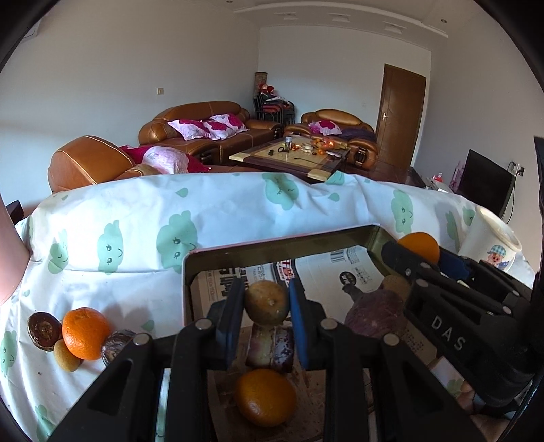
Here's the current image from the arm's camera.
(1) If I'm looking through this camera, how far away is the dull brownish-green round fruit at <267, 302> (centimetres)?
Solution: 10.6 cm.
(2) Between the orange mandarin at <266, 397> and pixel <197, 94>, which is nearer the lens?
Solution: The orange mandarin at <266, 397>.
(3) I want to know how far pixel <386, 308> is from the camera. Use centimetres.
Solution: 11.2 cm.
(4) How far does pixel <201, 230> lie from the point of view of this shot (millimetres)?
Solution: 204 mm.
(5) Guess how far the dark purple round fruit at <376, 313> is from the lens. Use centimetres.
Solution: 11.4 cm.
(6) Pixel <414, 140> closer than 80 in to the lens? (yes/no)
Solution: No.
